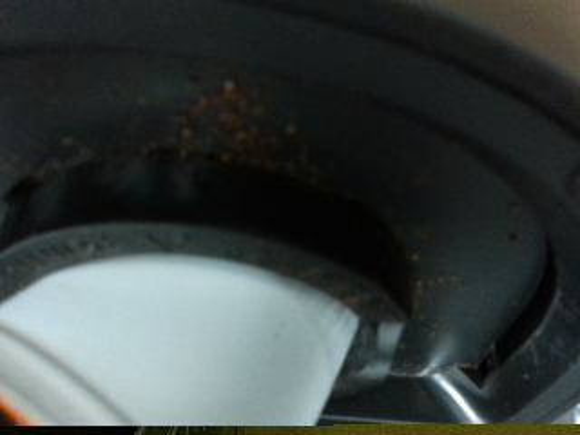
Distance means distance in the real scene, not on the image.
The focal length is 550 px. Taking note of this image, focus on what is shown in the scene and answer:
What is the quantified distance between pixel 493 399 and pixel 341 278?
55mm

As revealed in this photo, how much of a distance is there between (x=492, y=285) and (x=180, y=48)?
5.8cm

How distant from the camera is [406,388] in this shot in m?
0.11

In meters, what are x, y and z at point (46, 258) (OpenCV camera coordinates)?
(-0.028, 0.005, 0.062)

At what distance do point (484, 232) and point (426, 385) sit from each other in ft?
0.17

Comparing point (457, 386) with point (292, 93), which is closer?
point (292, 93)

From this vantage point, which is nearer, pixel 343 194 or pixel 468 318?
pixel 343 194

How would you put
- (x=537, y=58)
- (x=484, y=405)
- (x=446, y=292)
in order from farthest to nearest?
1. (x=484, y=405)
2. (x=446, y=292)
3. (x=537, y=58)

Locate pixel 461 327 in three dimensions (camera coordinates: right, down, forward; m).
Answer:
(0.026, 0.018, 0.090)

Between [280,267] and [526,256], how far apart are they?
1.29 inches

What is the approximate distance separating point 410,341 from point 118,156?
0.06 m

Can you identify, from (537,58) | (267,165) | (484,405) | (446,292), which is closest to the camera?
(537,58)

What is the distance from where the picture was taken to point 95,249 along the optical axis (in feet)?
0.20

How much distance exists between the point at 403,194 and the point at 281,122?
0.02 metres

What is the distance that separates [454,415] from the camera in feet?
0.35

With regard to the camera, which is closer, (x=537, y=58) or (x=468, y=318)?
(x=537, y=58)

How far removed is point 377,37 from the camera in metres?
0.04

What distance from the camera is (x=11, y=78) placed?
0.05 metres

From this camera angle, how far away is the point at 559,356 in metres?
0.08

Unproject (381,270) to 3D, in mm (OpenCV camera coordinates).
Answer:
(10, 6, 65)

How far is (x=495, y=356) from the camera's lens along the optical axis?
94 millimetres

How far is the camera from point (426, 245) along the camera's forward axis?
7.1cm

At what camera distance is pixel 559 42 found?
39mm
